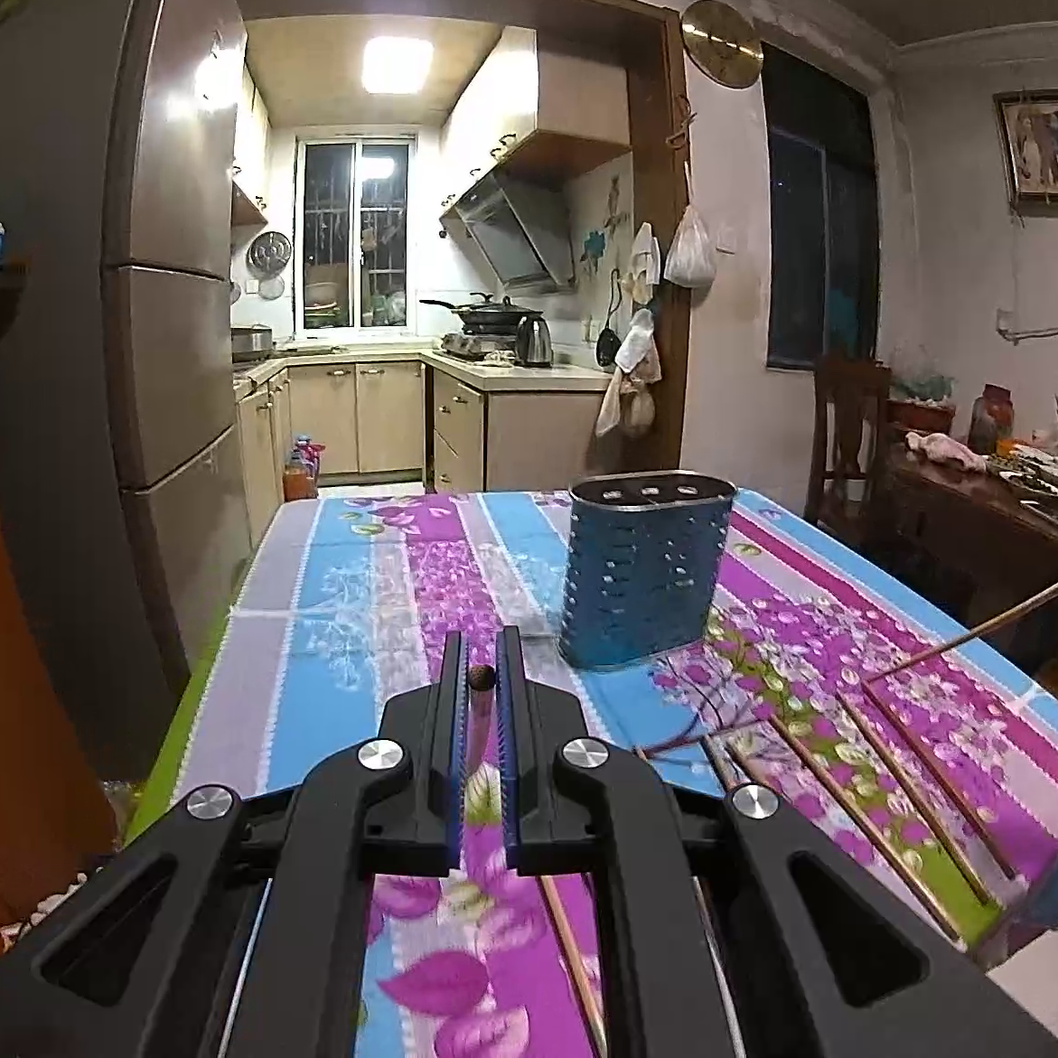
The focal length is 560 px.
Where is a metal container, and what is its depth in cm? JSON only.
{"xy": [251, 341], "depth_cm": 281.2}
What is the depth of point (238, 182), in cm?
209.3
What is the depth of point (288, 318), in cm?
333.3
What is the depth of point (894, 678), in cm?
38.7
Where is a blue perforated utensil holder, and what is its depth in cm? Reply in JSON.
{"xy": [648, 538], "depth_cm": 40.6}
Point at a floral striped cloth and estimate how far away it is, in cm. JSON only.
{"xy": [346, 607], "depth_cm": 52.8}
